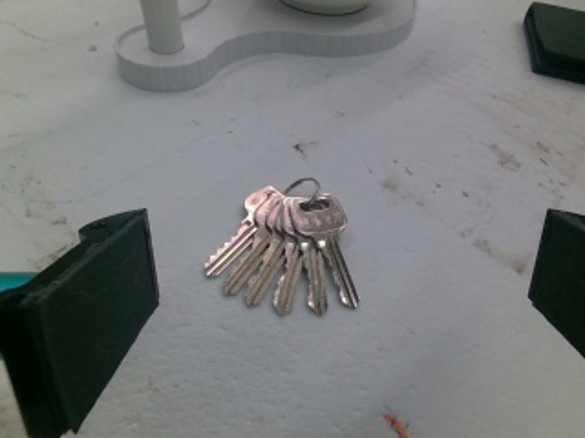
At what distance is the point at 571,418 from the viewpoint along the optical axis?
131 mm

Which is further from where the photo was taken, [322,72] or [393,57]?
[393,57]

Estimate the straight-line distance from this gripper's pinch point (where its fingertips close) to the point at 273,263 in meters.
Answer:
0.054

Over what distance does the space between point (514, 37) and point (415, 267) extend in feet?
0.895

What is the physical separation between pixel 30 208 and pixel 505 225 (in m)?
0.213

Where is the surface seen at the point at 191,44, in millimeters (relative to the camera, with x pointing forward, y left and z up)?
(242, 61, 106)

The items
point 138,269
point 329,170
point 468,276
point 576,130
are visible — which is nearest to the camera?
point 138,269

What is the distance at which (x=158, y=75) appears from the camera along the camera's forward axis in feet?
0.738

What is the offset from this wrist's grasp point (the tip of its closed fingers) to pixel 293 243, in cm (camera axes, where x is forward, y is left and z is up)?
(5.6, 1.3, -0.3)

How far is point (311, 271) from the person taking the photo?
0.525 feet

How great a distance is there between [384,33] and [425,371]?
0.236 m

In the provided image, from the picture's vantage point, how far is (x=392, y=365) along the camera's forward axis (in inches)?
5.45

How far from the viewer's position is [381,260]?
0.548ft

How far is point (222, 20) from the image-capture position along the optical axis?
26.5 centimetres

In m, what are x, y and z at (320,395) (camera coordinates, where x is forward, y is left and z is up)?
(0.130, -0.009, -0.058)

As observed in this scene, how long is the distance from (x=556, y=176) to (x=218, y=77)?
0.204 meters

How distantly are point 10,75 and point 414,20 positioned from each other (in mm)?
291

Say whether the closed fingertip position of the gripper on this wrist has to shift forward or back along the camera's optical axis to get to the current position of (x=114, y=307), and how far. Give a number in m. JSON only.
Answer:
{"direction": "back", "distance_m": 0.035}

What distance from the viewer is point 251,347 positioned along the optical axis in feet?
0.455

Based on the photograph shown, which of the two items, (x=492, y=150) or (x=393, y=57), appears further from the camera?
(x=393, y=57)

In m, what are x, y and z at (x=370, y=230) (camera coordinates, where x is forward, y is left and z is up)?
(0.177, -0.035, -0.005)

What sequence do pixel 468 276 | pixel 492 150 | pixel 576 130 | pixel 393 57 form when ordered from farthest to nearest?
1. pixel 393 57
2. pixel 576 130
3. pixel 492 150
4. pixel 468 276

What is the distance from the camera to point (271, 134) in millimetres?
214

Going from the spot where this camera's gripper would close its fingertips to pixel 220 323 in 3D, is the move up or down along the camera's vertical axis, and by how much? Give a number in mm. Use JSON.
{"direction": "down", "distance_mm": 30}

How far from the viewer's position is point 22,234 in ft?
0.526

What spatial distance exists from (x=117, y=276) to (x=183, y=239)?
8.6 centimetres

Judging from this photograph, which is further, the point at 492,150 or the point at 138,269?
the point at 492,150
